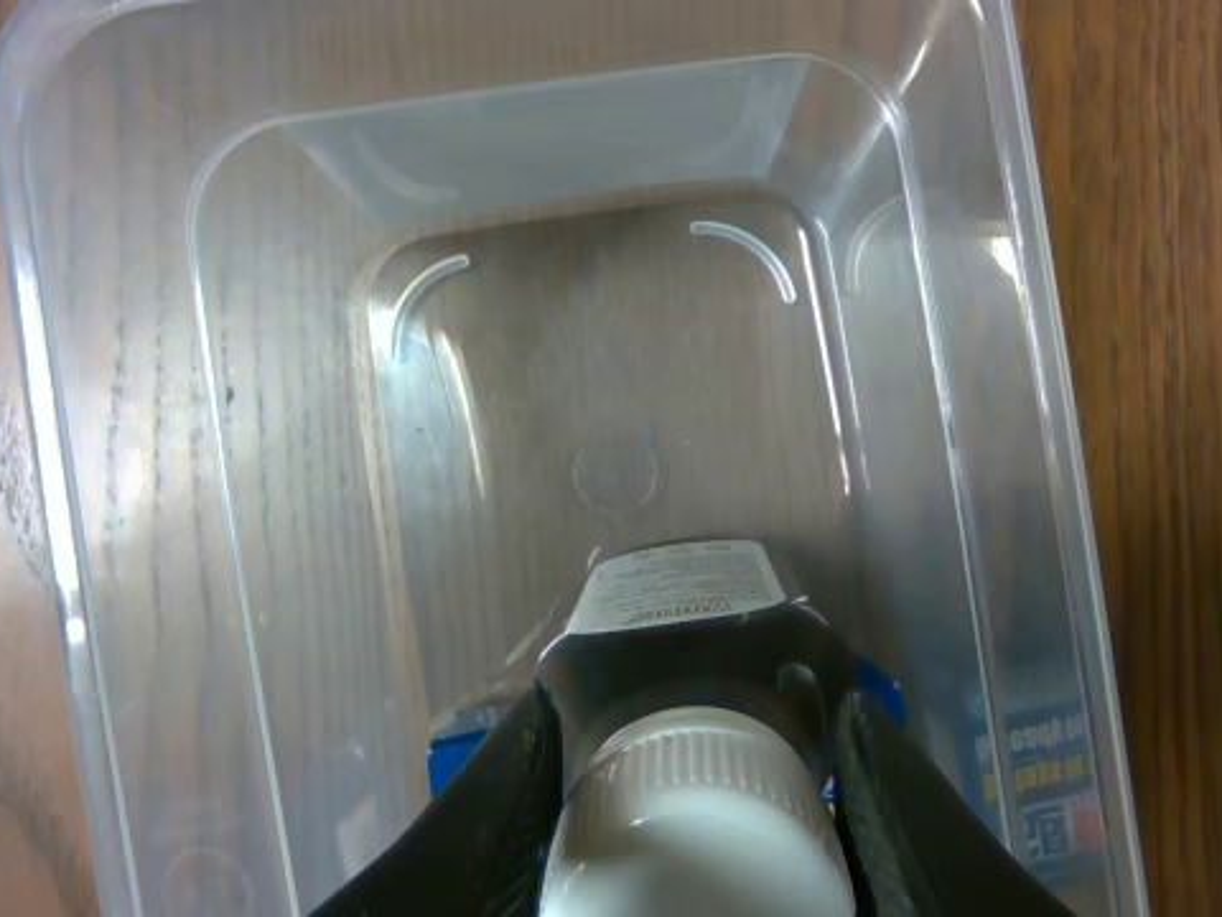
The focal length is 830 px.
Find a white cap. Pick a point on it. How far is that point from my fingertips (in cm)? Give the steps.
Where the fingertips would meet: pixel (701, 758), depth ≈ 9.5 cm
White cap: pixel (696, 831), depth ≈ 7.2 cm
Forward = object depth − fingertip depth = 7.2 − 9.5 = -2.3 cm
Right of the fingertips ≈ 0.0 cm
Down from the fingertips ≈ -0.2 cm
Distance = √(forward² + right² + down²) = √((-2.3)² + 0.0² + (-0.2)²) = 2.3 cm
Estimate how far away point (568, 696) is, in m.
0.094
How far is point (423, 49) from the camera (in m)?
0.202
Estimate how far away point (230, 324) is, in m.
0.199
